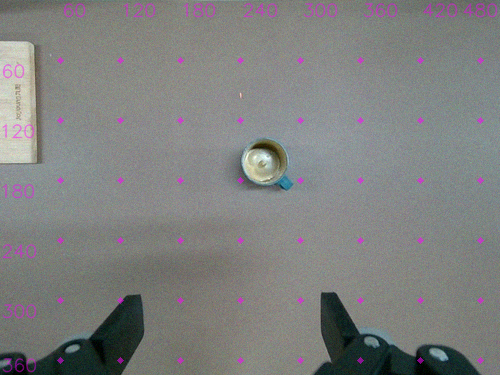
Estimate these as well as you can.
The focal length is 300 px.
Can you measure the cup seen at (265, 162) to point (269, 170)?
About 1.9 cm.

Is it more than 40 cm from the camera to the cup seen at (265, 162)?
yes

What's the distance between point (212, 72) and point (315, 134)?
Somewhere around 24.6 cm.

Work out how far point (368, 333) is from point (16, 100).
My estimate is 86.6 cm.

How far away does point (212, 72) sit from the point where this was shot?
Depth: 61.5 cm.

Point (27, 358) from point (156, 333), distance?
It comes to 27.5 cm.

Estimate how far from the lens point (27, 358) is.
The depth is 63.1 cm.

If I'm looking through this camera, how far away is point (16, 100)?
The depth is 59.8 cm.

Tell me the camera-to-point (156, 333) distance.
I'd estimate 63.2 cm.

